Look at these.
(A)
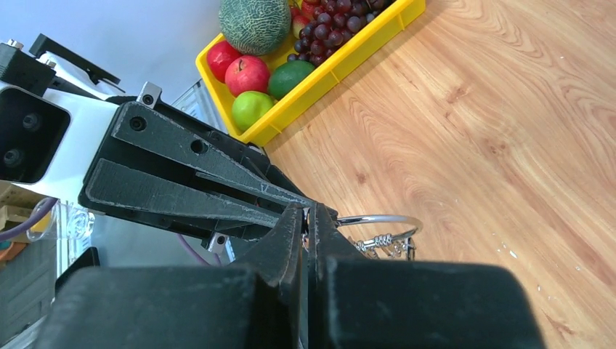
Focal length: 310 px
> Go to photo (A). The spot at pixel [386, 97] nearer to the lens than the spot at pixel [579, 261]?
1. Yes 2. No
2
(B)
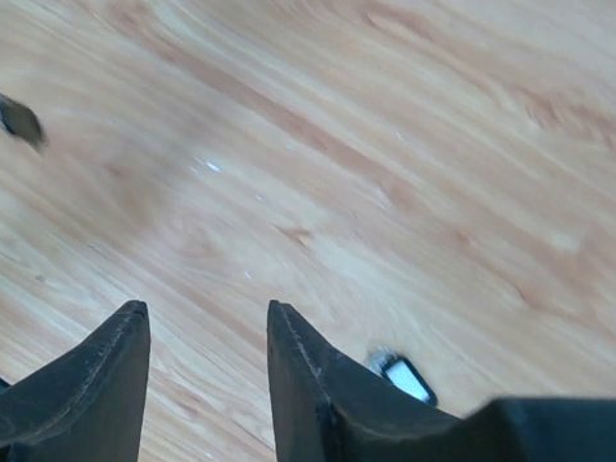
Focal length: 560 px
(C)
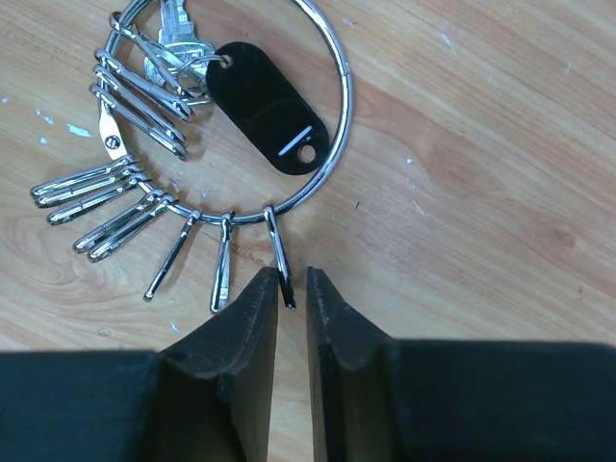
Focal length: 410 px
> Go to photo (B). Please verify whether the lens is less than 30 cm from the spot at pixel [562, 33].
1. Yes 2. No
2
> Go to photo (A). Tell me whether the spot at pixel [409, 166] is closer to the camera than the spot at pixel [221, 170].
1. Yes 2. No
2
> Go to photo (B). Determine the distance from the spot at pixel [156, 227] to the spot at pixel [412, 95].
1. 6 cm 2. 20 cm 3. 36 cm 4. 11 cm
2
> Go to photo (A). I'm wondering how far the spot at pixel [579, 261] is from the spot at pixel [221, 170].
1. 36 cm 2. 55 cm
1
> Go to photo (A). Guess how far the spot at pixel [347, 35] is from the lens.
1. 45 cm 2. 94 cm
1
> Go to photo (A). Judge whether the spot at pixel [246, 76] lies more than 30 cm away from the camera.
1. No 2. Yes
2
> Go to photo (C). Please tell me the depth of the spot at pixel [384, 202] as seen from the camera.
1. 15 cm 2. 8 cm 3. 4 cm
1
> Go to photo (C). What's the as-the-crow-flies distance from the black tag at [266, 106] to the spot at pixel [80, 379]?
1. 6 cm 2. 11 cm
2
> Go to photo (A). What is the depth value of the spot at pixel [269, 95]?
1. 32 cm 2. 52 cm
2
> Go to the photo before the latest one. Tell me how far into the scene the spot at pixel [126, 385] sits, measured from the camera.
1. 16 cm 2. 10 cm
2
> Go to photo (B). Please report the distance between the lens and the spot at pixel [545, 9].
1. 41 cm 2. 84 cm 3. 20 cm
1
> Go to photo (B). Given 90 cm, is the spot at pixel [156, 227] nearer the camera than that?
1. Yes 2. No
1
